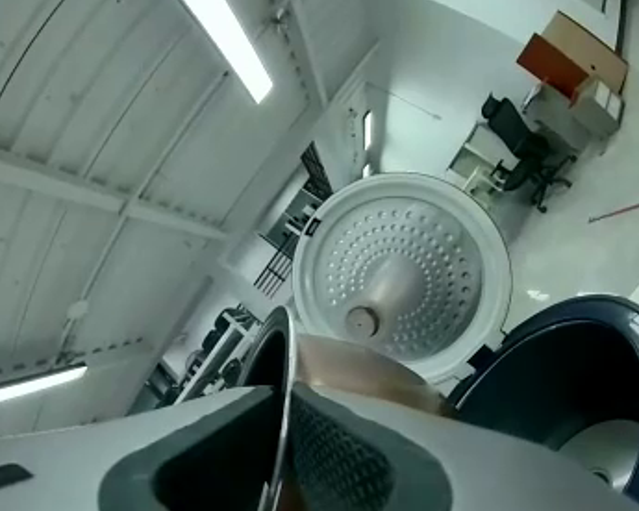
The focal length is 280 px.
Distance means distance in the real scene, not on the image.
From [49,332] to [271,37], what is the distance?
3.309 m

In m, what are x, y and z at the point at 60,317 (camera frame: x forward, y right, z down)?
(1.844, -2.279, 0.582)

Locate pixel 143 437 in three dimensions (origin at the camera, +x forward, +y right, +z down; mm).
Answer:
(59, -46, 50)

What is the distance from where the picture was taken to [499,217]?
9.770 ft

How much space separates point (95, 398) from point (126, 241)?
2.655 metres

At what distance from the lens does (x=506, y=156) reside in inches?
116.65

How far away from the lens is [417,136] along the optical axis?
4295 mm

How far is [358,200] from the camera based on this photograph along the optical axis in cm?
34.2

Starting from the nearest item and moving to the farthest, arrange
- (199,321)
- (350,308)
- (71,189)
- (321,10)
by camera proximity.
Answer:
(350,308) < (71,189) < (321,10) < (199,321)

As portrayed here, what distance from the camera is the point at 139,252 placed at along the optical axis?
92.32 inches

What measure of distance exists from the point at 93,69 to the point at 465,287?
192.6 cm

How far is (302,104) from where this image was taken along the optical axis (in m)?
3.136

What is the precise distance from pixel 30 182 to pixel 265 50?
6.817 ft

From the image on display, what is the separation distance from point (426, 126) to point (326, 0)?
2453 millimetres

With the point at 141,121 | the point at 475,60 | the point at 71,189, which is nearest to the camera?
the point at 71,189

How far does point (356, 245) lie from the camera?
0.358 meters

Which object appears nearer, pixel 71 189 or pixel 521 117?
pixel 71 189

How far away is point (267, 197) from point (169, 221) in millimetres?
1297

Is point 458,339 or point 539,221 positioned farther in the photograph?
point 539,221

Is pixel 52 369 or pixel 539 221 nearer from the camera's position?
pixel 52 369

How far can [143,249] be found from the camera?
2.367m

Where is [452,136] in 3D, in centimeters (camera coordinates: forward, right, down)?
(378.4, 199.3, -172.9)

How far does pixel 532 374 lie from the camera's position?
0.813 ft
